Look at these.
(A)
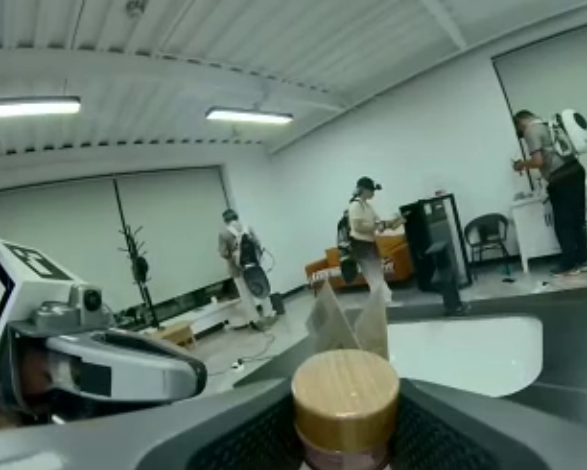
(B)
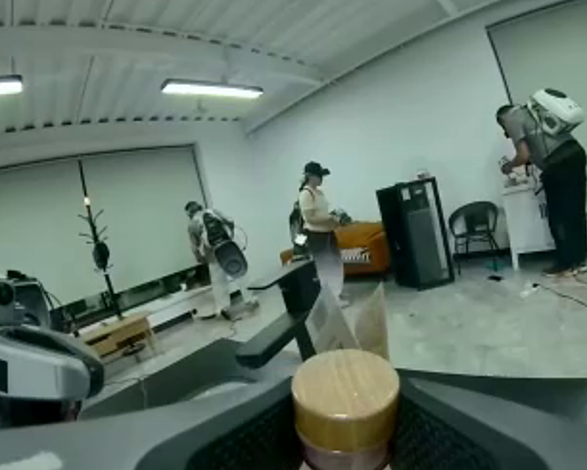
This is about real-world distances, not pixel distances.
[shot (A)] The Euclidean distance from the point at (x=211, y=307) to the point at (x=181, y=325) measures 0.97 metres.
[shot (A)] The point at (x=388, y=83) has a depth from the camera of 3.51 metres.
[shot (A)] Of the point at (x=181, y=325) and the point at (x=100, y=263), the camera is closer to the point at (x=181, y=325).
